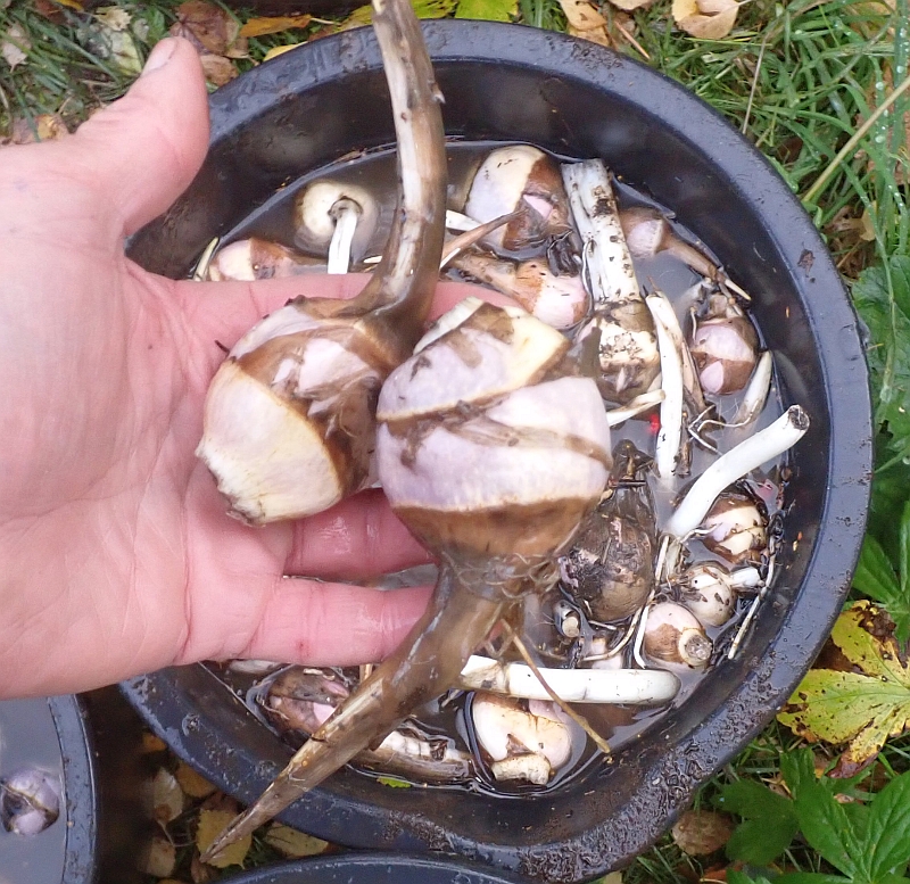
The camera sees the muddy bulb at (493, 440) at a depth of 373 mm.
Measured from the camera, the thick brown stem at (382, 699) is 391 mm away.
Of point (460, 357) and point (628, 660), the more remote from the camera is point (628, 660).
